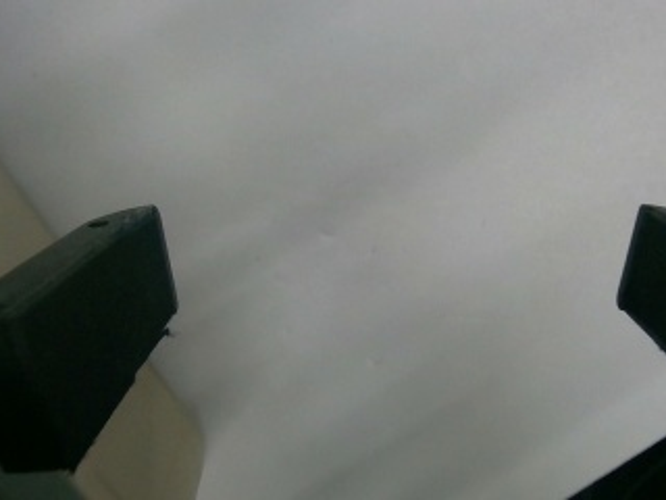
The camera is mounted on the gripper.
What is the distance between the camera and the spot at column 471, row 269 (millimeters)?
Approx. 179 mm
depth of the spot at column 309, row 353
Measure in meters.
Approx. 0.183 m
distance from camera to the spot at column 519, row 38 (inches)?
Approx. 6.3 in
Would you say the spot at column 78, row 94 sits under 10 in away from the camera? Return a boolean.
True
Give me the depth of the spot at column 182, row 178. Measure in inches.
Approx. 6.5 in
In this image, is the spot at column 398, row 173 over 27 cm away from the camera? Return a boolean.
False
